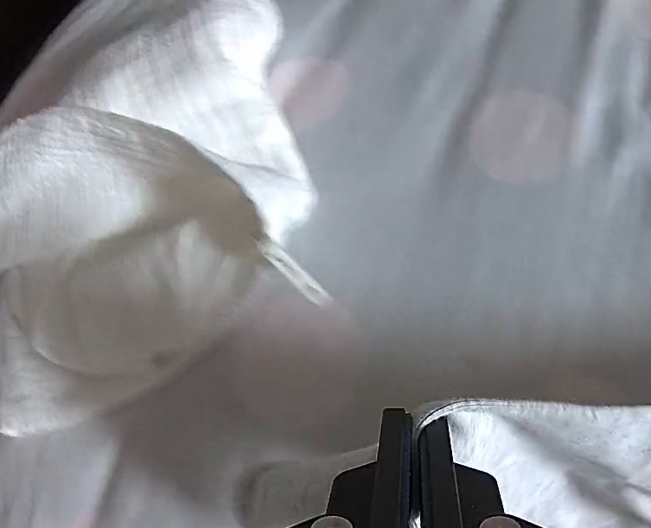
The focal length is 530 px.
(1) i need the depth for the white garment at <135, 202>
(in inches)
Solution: 11.7 inches
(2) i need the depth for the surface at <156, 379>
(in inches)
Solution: 11.4 inches
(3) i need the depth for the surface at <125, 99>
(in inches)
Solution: 11.3 inches
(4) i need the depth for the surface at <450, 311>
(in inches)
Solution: 10.5 inches
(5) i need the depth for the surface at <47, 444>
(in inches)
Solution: 11.4 inches
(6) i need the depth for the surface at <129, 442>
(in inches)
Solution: 11.0 inches
